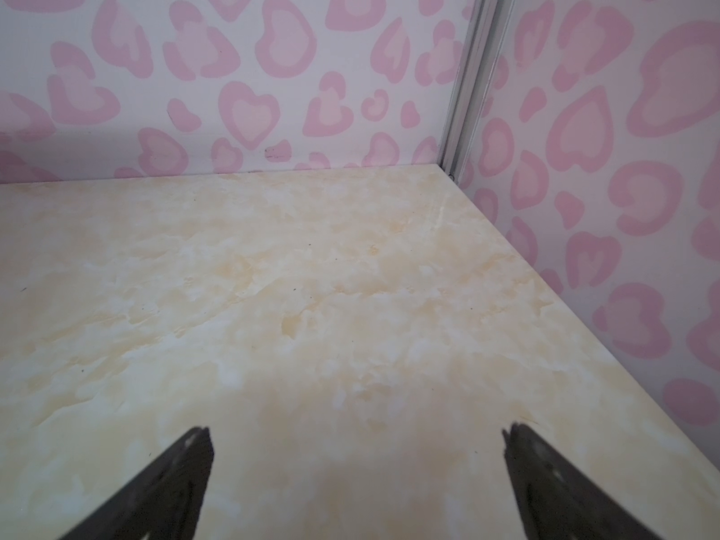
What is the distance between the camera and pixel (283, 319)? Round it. approx. 23 centimeters
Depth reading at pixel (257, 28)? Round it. approx. 34 centimeters
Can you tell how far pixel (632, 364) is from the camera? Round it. approx. 28 centimeters
